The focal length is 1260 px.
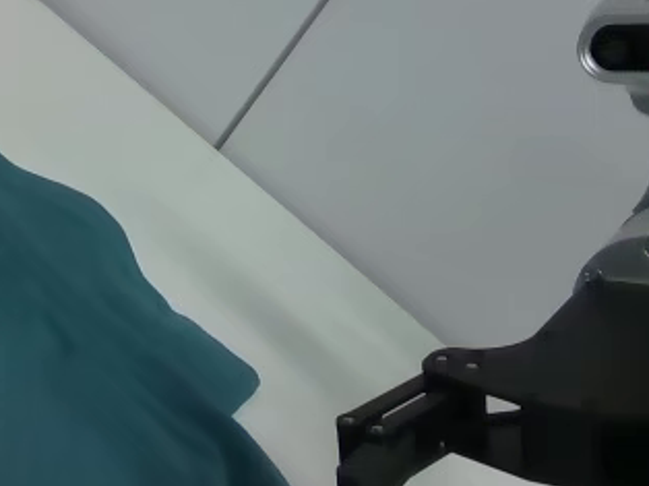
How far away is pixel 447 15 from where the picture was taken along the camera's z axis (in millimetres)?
776

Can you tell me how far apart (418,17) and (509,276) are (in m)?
0.170

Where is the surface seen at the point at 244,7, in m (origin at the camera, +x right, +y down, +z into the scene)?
(-0.051, -0.153, 0.809)

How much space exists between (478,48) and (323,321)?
20.2 centimetres

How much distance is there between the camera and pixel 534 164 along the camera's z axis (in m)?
0.781

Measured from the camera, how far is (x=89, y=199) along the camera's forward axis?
58.9cm

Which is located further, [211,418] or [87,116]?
[87,116]

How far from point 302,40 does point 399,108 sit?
0.249 feet

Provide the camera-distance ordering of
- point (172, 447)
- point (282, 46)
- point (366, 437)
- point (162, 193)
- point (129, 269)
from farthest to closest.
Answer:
point (282, 46), point (162, 193), point (129, 269), point (172, 447), point (366, 437)

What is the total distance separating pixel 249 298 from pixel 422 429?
286 millimetres

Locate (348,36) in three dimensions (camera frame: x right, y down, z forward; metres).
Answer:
(0.015, -0.130, 0.794)

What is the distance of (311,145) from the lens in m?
0.817

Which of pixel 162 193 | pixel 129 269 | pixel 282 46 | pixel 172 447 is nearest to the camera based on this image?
pixel 172 447

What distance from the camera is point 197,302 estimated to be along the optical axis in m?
0.597

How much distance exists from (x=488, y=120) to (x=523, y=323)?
5.06 inches

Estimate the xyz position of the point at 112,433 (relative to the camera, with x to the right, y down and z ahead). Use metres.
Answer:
(-0.075, 0.068, 0.444)

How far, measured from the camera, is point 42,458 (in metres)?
0.403

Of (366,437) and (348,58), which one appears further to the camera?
(348,58)

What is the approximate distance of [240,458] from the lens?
478mm

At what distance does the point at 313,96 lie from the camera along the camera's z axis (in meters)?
0.810

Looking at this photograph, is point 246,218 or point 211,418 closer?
point 211,418

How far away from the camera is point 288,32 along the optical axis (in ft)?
2.641

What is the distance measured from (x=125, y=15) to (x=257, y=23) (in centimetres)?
9.5
